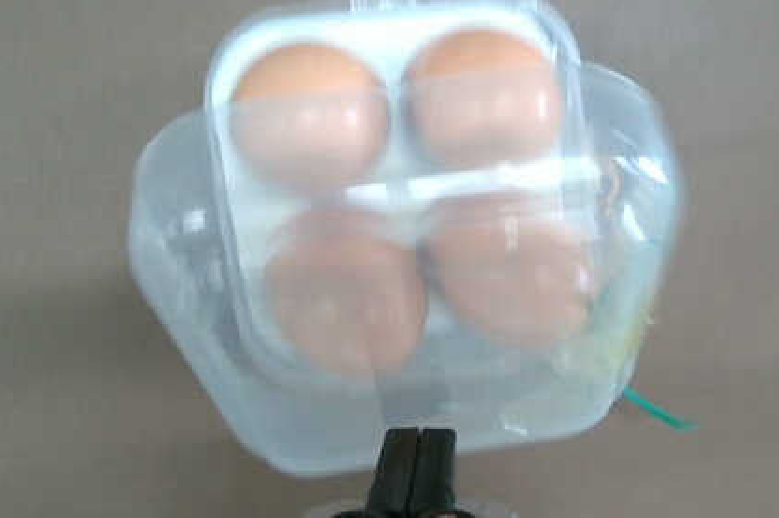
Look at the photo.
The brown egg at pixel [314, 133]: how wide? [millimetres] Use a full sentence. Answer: Side to side, the width of the brown egg at pixel [314, 133] is about 41 mm.
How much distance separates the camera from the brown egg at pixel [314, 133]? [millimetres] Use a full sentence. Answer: The brown egg at pixel [314, 133] has a depth from the camera of 183 mm.
